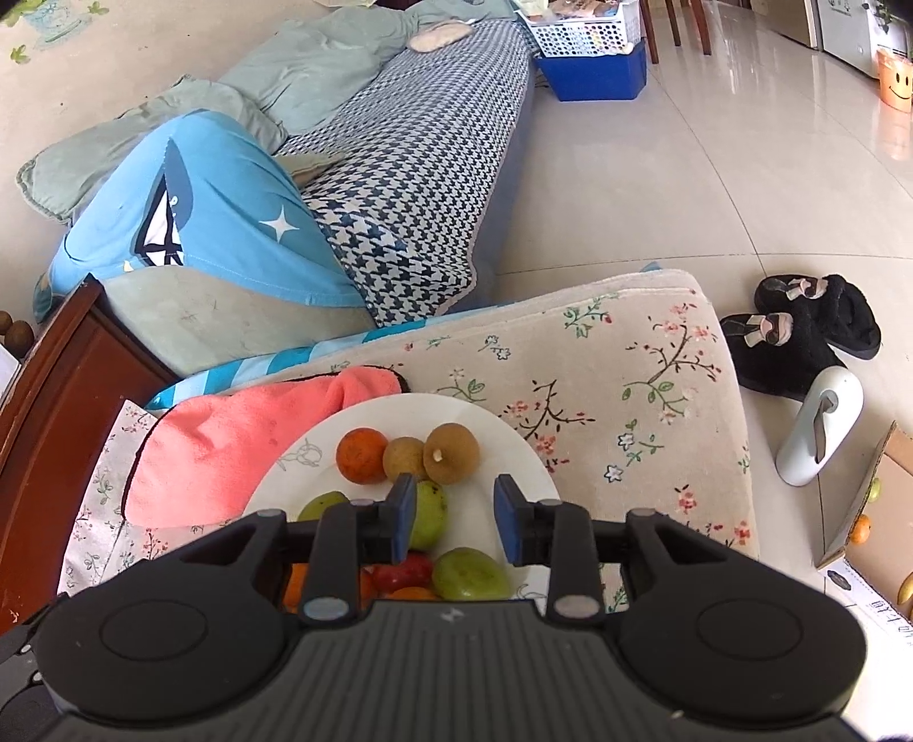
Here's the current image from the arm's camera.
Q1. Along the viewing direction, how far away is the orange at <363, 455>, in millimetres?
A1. Roughly 230 mm.

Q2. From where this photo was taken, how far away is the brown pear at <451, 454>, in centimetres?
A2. The camera is 20.6 cm from the brown pear at <451, 454>.

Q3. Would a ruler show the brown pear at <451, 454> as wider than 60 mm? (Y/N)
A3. N.

